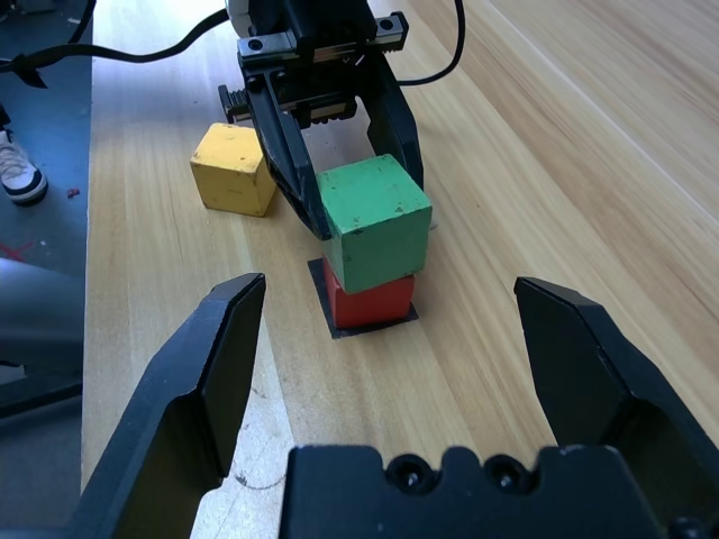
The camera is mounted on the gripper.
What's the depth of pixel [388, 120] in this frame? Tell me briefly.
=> 20.9 cm or so.
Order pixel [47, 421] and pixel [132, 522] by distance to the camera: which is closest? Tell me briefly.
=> Pixel [132, 522].
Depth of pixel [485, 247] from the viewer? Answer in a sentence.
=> Its depth is about 27.0 cm.
